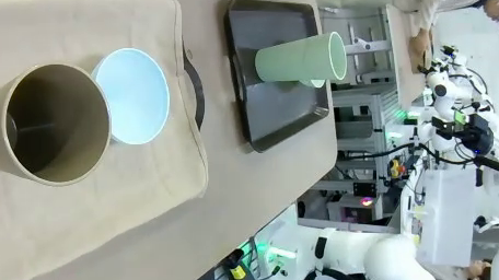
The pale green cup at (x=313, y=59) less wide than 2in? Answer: No
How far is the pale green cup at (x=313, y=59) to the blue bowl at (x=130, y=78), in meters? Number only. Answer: 0.357
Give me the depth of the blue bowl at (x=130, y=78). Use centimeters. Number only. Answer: 44.8
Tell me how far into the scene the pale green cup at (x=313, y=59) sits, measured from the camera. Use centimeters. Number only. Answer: 64.7
